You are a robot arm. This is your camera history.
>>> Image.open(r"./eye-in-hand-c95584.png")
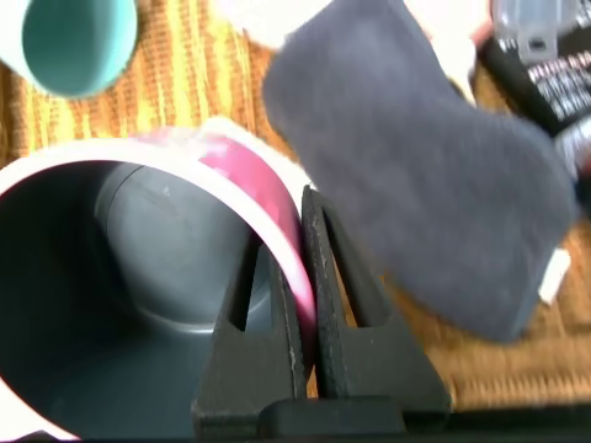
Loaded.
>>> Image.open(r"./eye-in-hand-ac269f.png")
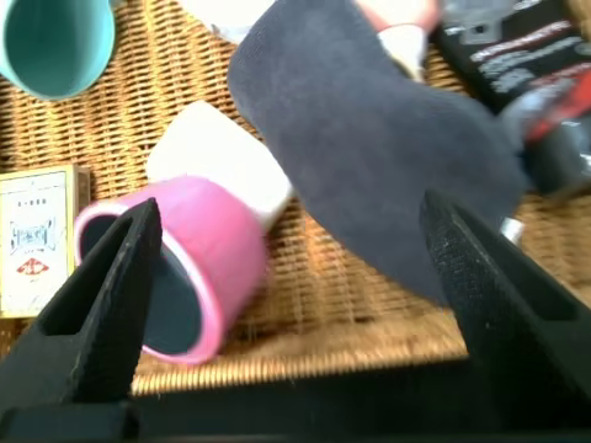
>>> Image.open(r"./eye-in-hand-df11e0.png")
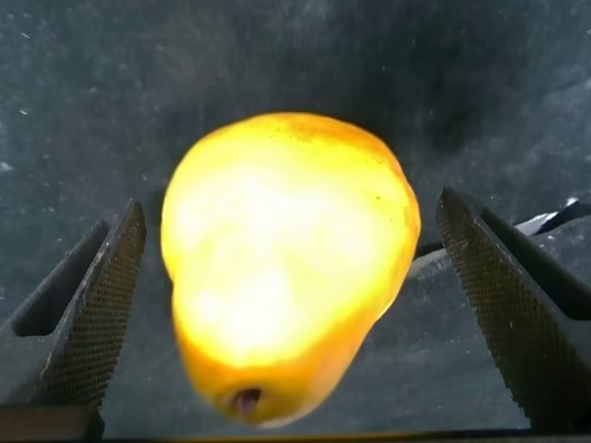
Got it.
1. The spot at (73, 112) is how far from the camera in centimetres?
11.4 centimetres
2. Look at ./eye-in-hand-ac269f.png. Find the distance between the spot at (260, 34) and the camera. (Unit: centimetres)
19.2 centimetres
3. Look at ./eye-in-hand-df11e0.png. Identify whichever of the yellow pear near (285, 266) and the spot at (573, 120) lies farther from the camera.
the spot at (573, 120)
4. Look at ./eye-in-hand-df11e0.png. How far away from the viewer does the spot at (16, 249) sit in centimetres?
13.3 centimetres
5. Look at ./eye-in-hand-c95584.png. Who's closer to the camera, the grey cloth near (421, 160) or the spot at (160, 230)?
the spot at (160, 230)
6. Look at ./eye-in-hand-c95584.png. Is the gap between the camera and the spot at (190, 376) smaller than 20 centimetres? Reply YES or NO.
YES
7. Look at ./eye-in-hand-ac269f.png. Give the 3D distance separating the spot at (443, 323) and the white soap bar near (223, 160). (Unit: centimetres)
14.1 centimetres
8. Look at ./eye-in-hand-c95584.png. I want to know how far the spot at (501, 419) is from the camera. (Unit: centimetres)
22.2 centimetres
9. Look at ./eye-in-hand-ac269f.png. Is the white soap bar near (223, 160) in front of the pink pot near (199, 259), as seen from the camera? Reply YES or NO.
NO
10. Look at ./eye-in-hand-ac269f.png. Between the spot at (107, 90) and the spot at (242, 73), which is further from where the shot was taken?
the spot at (107, 90)
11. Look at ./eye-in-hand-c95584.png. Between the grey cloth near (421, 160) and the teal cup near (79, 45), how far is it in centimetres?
22.6 centimetres
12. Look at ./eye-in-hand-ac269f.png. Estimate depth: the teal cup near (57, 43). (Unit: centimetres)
26.0 centimetres
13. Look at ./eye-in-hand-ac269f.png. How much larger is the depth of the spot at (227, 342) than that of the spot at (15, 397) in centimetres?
18.0 centimetres
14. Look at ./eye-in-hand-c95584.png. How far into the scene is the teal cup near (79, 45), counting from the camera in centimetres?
24.6 centimetres
